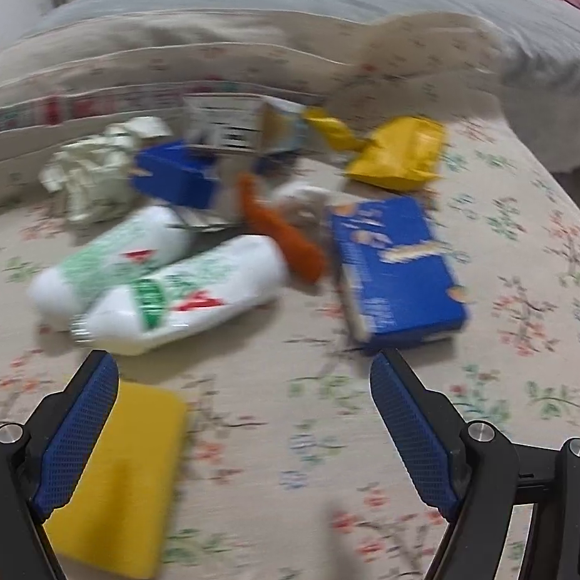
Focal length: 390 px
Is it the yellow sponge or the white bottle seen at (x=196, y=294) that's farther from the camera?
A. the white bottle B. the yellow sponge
A.
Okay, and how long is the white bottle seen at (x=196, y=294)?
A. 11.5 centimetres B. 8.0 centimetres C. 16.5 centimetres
A.
